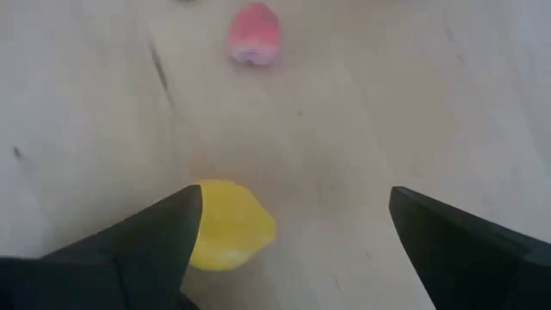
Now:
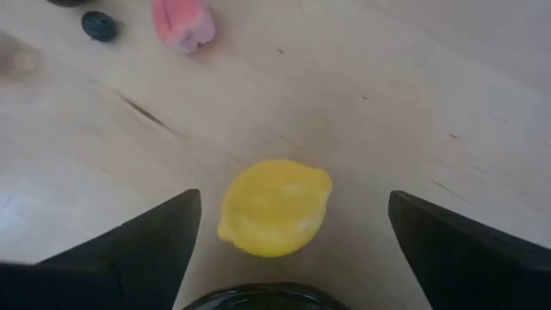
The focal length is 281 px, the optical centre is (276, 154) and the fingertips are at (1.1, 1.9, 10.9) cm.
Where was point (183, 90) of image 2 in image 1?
[208, 82]
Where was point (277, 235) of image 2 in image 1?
[211, 251]
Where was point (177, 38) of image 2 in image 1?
[243, 48]
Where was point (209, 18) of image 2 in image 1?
[275, 52]
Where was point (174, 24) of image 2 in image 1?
[248, 37]
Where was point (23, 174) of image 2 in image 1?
out of view
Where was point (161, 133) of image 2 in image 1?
[160, 98]
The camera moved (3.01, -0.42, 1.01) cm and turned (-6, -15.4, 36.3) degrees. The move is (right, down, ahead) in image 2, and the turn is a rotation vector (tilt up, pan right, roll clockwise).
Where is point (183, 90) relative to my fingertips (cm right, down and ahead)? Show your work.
Match in image 1: (208, 82)
Lens distortion: small
Corrected for the turn = (208, 82) rotated by (6, 15.4, -36.3) degrees = (242, 87)
Disparity in x = 242 - 183 = 59 px
Pixels from centre = 242 - 276 = -34 px
Depth = (focal length × move right - pixels from centre × move ahead) / disparity = (281 × 3.01 - (-34) × 1.01) / 59 = (845.81 - (-34.34)) / 59 = 880.15 / 59 = 14.9 cm
Right of the camera = (x - centre x) × depth / focal length = (183 - 276) × 14.9 / 281 = -4.9 cm
Down from the camera = (y - centre y) × depth / focal length = (90 - 154) × 14.9 / 281 = -3.4 cm
Offset = (right, down, depth) - fingertips = (-4.9, -3.4, 14.9) - (1.1, 1.9, 10.9) = (-6.0, -5.3, 4.0) cm
Would the fingertips close on that exact spot? no
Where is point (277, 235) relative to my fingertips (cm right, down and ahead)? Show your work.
Match in image 1: (211, 251)
Lens distortion: small
Corrected for the turn = (211, 251) rotated by (6, 15.4, -36.3) degrees = (342, 217)
Disparity in x = 342 - 277 = 65 px
Pixels from centre = 342 - 276 = 66 px
Depth = (focal length × move right - pixels from centre × move ahead) / disparity = (281 × 3.01 - 66 × 1.01) / 65 = (845.81 - 66.66) / 65 = 779.15 / 65 = 12.0 cm
Right of the camera = (x - centre x) × depth / focal length = (277 - 276) × 12.0 / 281 = 0.0 cm
Down from the camera = (y - centre y) × depth / focal length = (235 - 154) × 12.0 / 281 = 3.5 cm
Offset = (right, down, depth) - fingertips = (0.0, 3.5, 12.0) - (1.1, 1.9, 10.9) = (-1.1, 1.6, 1.1) cm
Would the fingertips close on that exact spot? no
